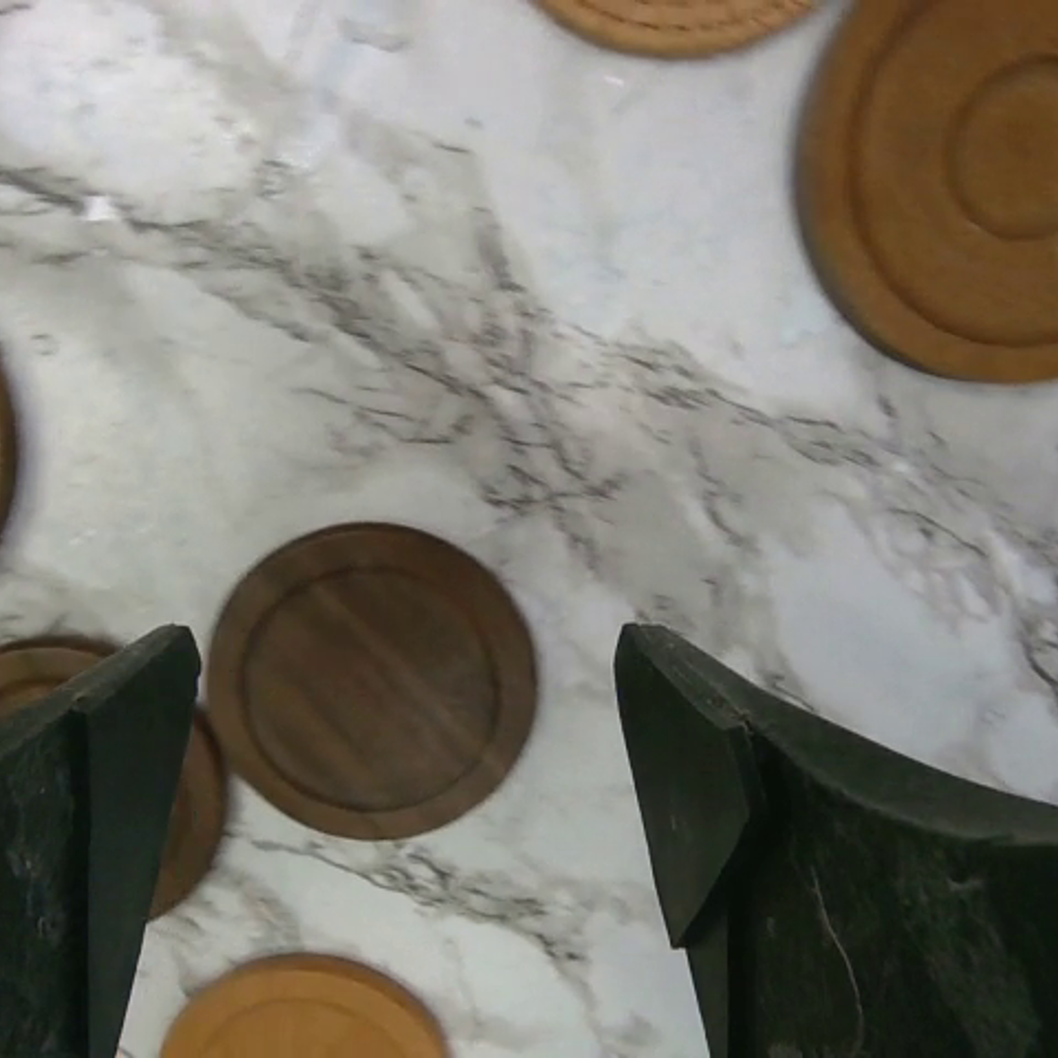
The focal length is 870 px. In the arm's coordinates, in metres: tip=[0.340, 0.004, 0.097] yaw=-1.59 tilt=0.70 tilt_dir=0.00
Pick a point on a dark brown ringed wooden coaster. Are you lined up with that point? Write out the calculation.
Dark brown ringed wooden coaster: pixel (973, 153)
Going straight down, the gripper lands at: (418, 547)
Offset right in the image ≈ 0.132 m
Offset up in the image ≈ 0.097 m
Image right, in the arm's axes = (cos(yaw), sin(yaw)) = (cos(-1.59), sin(-1.59)) = (-0.019, -1.000)
Image up, in the arm's axes = (-sin(yaw), cos(yaw)) = (1.000, -0.019)
Move = offset right · image right + offset up · image up = 0.132 · (-0.019, -1.000) + 0.097 · (1.000, -0.019) = (0.094, -0.134) m
Target = tip + move = (0.340, 0.004) + (0.094, -0.134) = (0.434, -0.130) m
Length of the move = √(0.094² + (-0.134)²) = 0.164 m
Lined up (within 0.02 m)? 0.164 ≥ 0.02, so no
